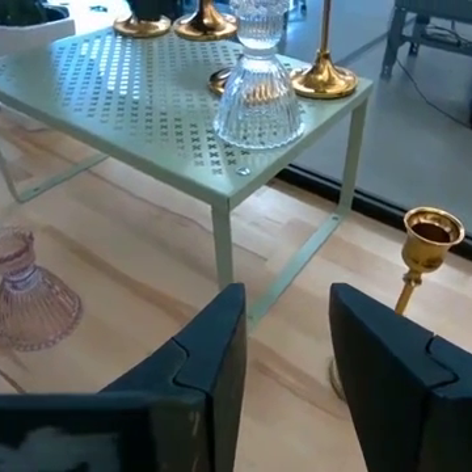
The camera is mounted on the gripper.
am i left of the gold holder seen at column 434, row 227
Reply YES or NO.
YES
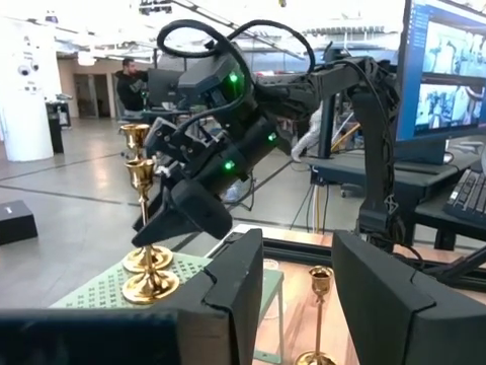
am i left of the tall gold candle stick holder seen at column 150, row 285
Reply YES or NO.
NO
